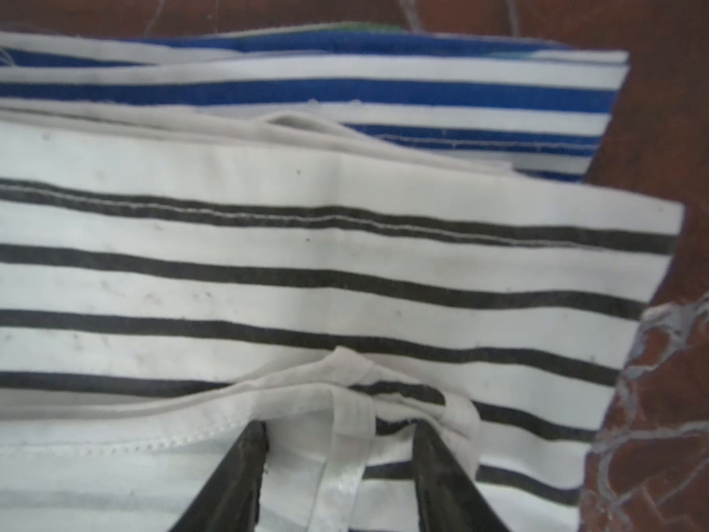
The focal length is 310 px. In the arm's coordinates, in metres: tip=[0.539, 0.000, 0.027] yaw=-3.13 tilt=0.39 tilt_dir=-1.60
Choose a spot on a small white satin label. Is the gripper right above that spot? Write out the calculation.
Small white satin label: at (336, 501)
Where the gripper would land: (337, 433)
Error right in the image ≈ 0.000 m
Error up in the image ≈ -0.012 m
Image right, in the arm's axes = (cos(yaw), sin(yaw)) = (cos(-3.13), sin(-3.13)) = (-1.000, -0.012)
Image up, in the arm's axes = (-sin(yaw), cos(yaw)) = (0.012, -1.000)
Move = error right × image right + error up × image up = 0.000 × (-1.000, -0.012) + (-0.012) × (0.012, -1.000) = (0.000, 0.012) m
New position = tip + move = (0.539, 0.000) + (0.000, 0.012) = (0.539, 0.012) m
Distance to move = √(0.000² + 0.012²) = 0.012 m
Lined up (within 0.02 m)? 0.012 < 0.02, so yes
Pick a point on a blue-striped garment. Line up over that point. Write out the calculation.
Blue-striped garment: at (333, 92)
Where the gripper would land: (337, 433)
Error right in the image ≈ -0.002 m
Error up in the image ≈ 0.089 m
Image right, in the arm's axes = (cos(yaw), sin(yaw)) = (cos(-3.13), sin(-3.13)) = (-1.000, -0.012)
Image up, in the arm's axes = (-sin(yaw), cos(yaw)) = (0.012, -1.000)
Move = error right × image right + error up × image up = -0.002 × (-1.000, -0.012) + 0.089 × (0.012, -1.000) = (0.003, -0.089) m
New position = tip + move = (0.539, 0.000) + (0.003, -0.089) = (0.542, -0.089) m
Distance to move = √(0.003² + (-0.089)²) = 0.089 m
Lined up before the move (within 0.02 m)? 0.089 ≥ 0.02, so no
